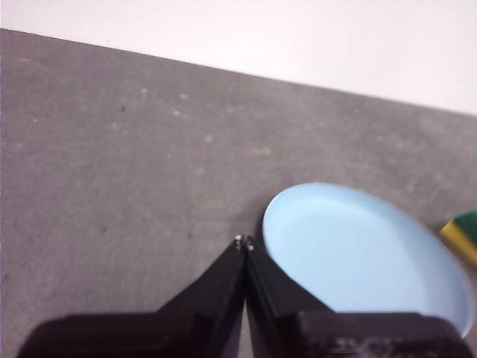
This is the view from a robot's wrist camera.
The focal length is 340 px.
Is the sponge near (459, 233) out of reach for the gripper fingertips if they can only go 0.2 m in a straight line? yes
is the plate near (360, 253) close enough for the fingertips if they can only reach 0.2 m? no
